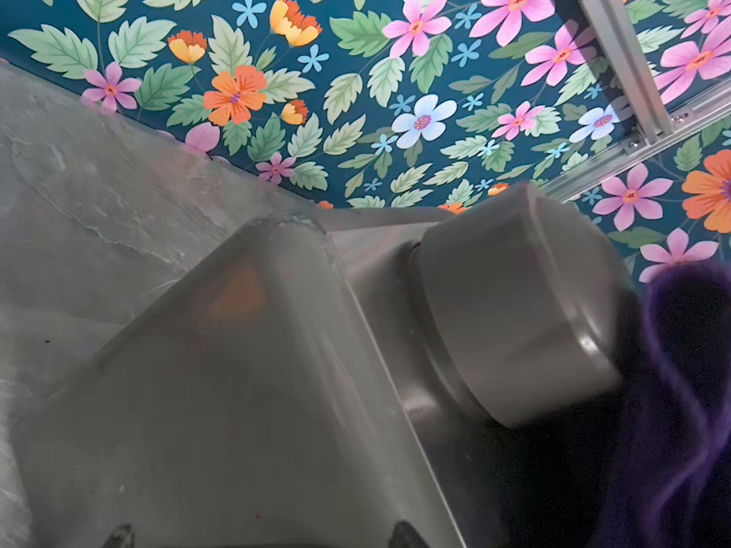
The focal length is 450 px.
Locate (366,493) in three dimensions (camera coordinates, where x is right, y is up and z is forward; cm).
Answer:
(-0.1, -5.4, 11.8)

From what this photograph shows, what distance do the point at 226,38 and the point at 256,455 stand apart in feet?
1.429

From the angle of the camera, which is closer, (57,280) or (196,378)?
(196,378)

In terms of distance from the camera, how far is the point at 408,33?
52.8cm

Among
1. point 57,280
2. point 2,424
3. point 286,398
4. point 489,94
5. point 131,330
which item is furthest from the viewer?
point 489,94

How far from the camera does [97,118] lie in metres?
0.431

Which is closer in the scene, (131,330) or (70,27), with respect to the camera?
(131,330)

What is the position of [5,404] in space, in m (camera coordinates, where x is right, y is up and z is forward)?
(-0.245, -0.083, 0.263)

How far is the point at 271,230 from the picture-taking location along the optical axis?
135mm

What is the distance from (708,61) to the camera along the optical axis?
2.415ft

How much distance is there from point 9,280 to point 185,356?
0.252 m

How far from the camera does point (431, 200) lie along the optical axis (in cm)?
82.5

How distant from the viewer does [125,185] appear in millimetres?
424

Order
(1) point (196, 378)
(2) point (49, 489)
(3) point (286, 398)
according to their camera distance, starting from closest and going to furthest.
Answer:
(3) point (286, 398)
(1) point (196, 378)
(2) point (49, 489)

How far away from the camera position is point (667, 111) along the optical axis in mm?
825

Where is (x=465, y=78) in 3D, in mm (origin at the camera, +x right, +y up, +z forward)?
(117, 229, 614)

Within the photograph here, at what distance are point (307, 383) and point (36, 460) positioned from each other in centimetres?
22.4

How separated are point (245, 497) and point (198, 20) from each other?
1.421 ft

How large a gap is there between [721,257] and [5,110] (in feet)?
3.082

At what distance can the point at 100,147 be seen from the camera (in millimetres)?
417

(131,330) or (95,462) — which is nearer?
(131,330)

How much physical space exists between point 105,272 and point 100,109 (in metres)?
0.193

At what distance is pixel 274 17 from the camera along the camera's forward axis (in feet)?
1.488
